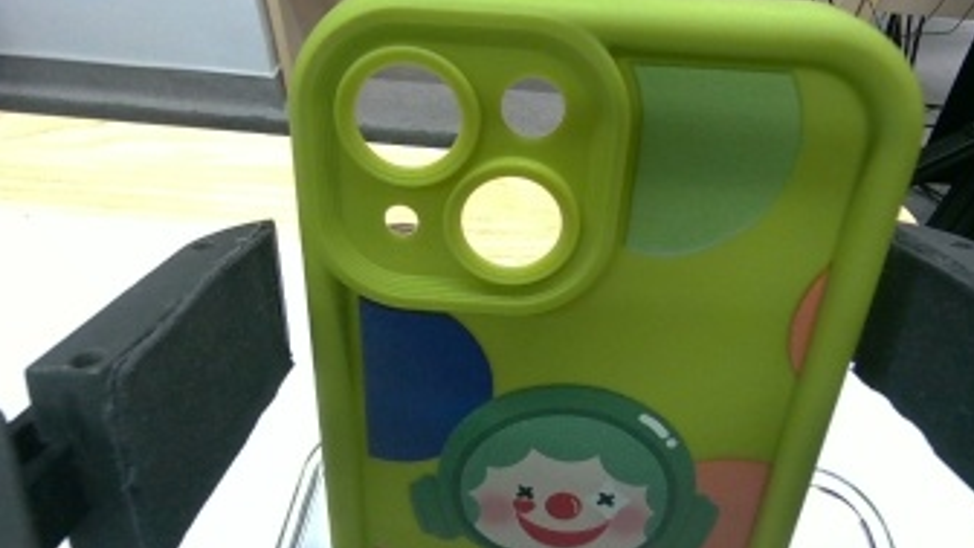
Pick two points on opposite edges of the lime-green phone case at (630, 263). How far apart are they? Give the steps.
True size ≈ 7.3 cm
Endpoints: (305, 263), (882, 263)
Size in pixels = 882 − 305 = 577 px
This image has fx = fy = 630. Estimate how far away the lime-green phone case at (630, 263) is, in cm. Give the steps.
Distance from the camera = focal length × true size ÷ size in pixels = 630 × 7.3 ÷ 577 = 8.0 cm
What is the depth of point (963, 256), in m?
0.078
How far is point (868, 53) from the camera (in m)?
0.070
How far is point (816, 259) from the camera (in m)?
0.082
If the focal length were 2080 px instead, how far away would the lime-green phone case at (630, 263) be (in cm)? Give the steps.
Distance from the camera = focal length × true size ÷ size in pixels = 2080 × 7.3 ÷ 577 = 26.3 cm
